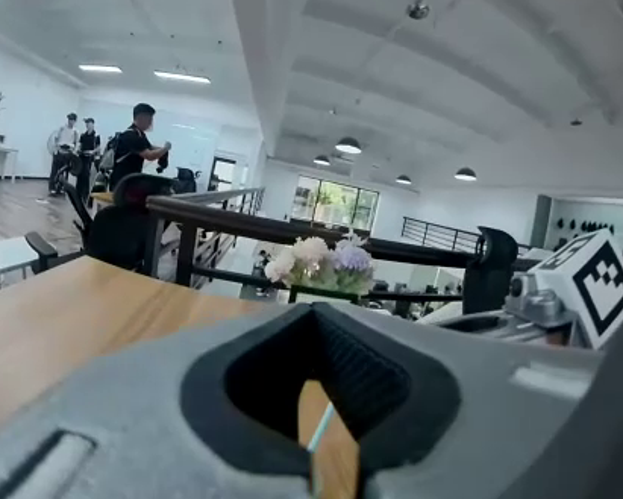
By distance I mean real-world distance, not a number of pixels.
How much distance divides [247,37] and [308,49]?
2.708 m

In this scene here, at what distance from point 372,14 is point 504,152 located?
16.693 feet

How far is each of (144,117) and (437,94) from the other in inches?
199.90

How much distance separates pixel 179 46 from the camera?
3031mm

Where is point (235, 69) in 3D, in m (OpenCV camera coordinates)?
(-1.671, -3.771, 3.754)

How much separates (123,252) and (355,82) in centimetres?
491.2

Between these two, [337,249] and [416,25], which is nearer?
[337,249]

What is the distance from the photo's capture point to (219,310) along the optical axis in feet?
2.201

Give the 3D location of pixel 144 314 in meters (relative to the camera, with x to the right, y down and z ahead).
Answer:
(-0.427, 0.188, 0.529)

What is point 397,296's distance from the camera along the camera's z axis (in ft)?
3.336

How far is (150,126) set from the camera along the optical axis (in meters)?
1.883

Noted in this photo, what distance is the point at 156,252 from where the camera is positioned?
82.8 centimetres

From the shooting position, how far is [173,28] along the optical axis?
246.7 centimetres

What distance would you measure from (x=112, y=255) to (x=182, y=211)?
39.1 cm

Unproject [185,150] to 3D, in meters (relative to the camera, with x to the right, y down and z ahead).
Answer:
(-2.929, -2.151, 4.510)

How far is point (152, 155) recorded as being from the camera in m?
1.921

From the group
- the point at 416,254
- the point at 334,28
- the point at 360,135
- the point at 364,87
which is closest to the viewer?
the point at 416,254

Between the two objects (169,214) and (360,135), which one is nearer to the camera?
(169,214)

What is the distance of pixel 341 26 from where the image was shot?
230.3 centimetres

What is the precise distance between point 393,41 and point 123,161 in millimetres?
3923

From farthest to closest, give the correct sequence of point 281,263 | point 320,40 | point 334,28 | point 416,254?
point 320,40
point 334,28
point 416,254
point 281,263

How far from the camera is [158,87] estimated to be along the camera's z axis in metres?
3.810

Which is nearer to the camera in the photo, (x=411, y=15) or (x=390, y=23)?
(x=411, y=15)
